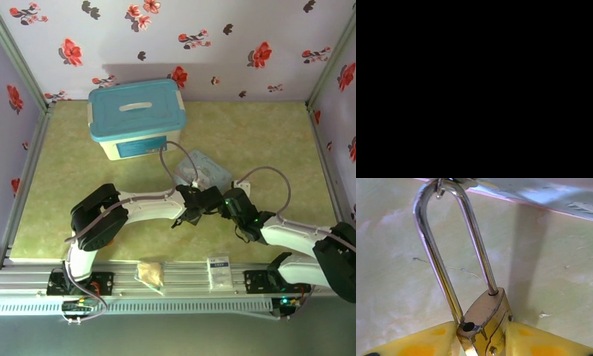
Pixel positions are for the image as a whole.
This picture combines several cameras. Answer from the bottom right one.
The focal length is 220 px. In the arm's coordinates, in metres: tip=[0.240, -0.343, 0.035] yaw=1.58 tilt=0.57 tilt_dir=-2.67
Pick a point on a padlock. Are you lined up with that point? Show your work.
Padlock: pixel (484, 331)
Where the gripper would land: (482, 319)
Error right in the picture ~ 0.004 m
Error up in the picture ~ -0.001 m
Picture right, in the arm's axes = (cos(yaw), sin(yaw)) = (cos(1.58), sin(1.58)) = (-0.009, 1.000)
Picture up, in the arm's axes = (-sin(yaw), cos(yaw)) = (-1.000, -0.009)
Move = error right * picture right + error up * picture up = 0.004 * (-0.009, 1.000) + (-0.001) * (-1.000, -0.009) = (0.001, 0.004) m
Target = tip + move = (0.240, -0.343) + (0.001, 0.004) = (0.241, -0.339) m
Length of the move = sqrt(0.001**2 + 0.004**2) = 0.004 m
Lined up (within 0.02 m)? 0.004 < 0.02, so yes
